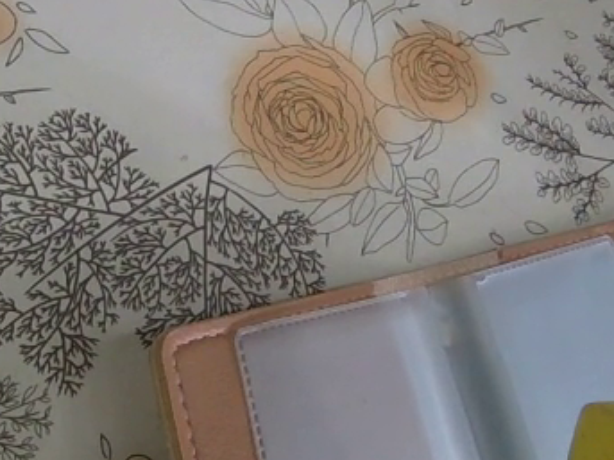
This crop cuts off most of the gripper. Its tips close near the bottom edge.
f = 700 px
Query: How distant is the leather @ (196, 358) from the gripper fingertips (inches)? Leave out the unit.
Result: 2.0
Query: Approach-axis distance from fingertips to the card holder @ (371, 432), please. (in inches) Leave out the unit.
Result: 1.8
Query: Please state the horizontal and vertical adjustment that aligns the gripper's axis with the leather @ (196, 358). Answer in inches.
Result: 0.2 left and 0.9 down
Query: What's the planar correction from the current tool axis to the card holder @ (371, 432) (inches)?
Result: 1.4 right and 1.7 down
